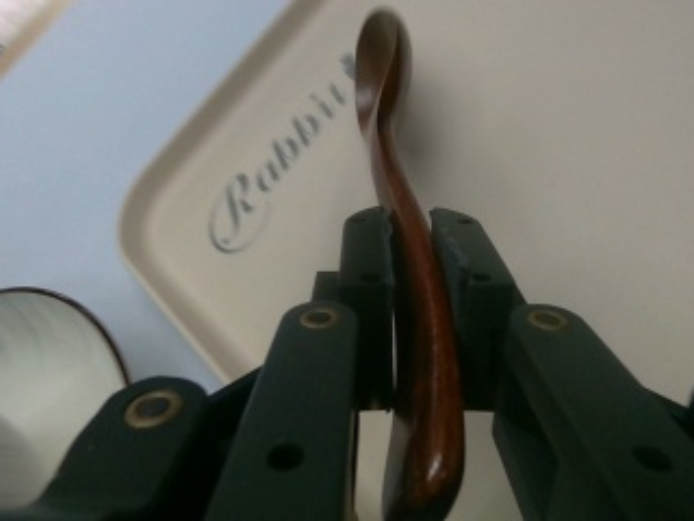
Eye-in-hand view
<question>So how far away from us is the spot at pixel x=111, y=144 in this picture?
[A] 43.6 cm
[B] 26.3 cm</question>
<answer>[B] 26.3 cm</answer>
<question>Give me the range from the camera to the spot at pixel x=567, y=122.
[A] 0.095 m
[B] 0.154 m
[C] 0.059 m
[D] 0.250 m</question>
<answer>[B] 0.154 m</answer>
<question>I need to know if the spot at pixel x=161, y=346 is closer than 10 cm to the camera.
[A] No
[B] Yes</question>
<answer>[A] No</answer>
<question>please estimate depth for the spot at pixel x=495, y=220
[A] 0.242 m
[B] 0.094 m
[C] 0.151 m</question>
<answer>[C] 0.151 m</answer>
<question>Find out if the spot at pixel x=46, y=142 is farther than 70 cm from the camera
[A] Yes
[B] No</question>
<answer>[B] No</answer>
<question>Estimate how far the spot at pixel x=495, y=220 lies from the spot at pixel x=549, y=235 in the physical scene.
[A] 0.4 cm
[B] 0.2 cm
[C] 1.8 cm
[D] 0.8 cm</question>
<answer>[C] 1.8 cm</answer>
